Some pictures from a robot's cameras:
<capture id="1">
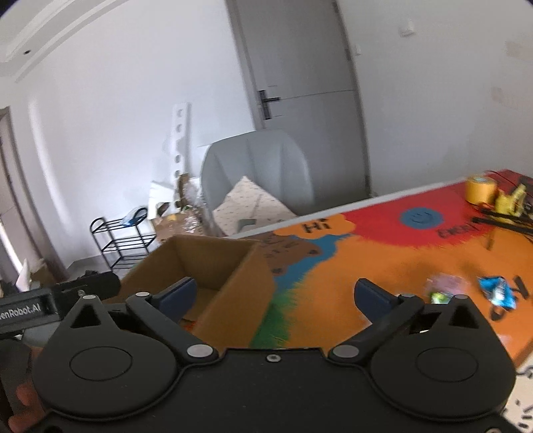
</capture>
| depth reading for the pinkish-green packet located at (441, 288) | 0.24m. |
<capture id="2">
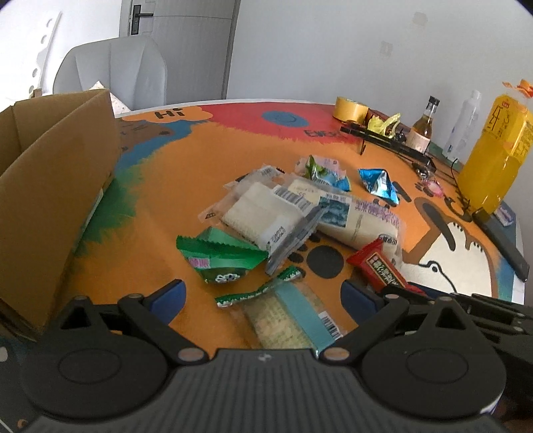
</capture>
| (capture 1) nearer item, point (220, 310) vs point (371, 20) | Point (220, 310). |
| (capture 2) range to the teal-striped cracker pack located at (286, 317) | 0.14m. |
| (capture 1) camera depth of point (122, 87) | 1.52m. |
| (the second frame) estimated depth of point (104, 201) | 0.21m. |
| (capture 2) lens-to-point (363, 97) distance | 0.87m. |
